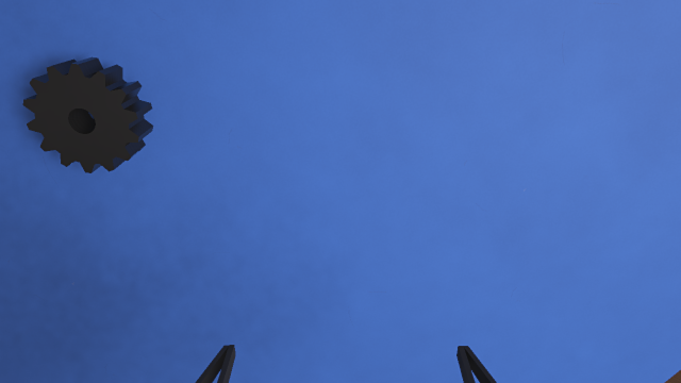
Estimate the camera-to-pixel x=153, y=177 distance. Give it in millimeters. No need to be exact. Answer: Approximately 222 mm
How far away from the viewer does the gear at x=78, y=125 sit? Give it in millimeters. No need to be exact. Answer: Approximately 198 mm
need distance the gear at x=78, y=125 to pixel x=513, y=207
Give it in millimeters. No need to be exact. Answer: Approximately 208 mm
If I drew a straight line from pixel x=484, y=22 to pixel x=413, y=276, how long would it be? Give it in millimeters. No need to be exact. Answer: Approximately 131 mm
